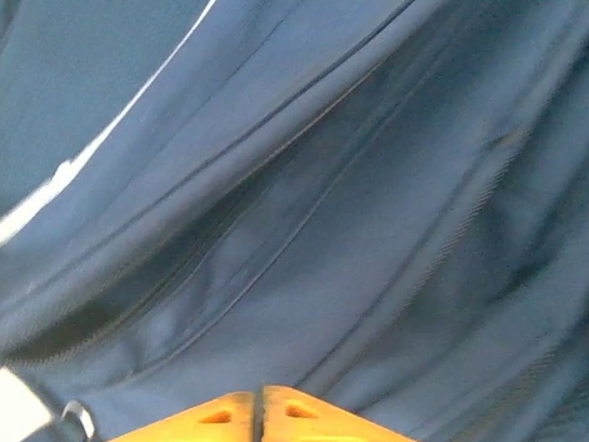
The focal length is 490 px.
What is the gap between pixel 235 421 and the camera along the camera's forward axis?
7.6cm

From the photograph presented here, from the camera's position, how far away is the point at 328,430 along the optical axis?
0.242 feet

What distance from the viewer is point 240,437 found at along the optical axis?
7.1 cm

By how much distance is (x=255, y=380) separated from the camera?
0.590ft

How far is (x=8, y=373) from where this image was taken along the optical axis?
29.2 centimetres

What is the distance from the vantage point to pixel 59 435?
0.887 ft

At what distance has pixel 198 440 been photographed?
0.070 m

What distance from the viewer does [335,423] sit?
76mm
